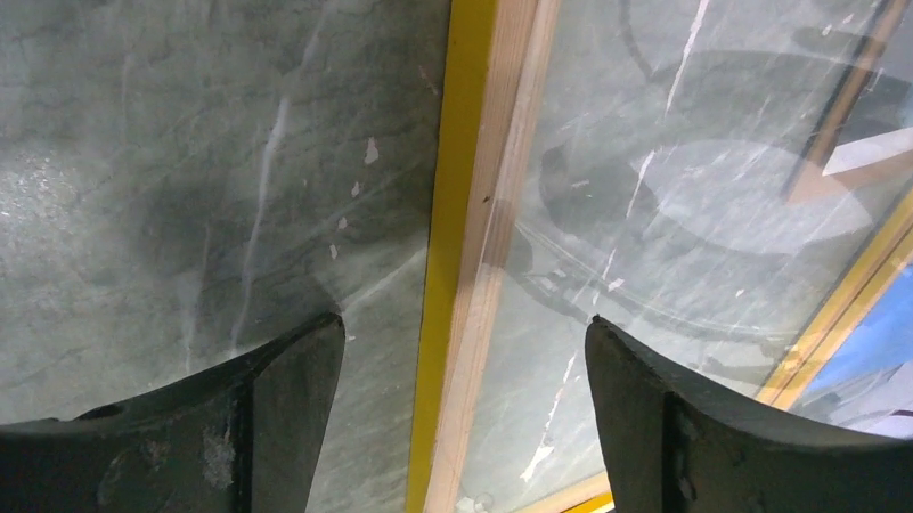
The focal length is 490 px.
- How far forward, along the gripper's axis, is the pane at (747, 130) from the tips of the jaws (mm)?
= 83
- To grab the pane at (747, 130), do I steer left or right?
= right
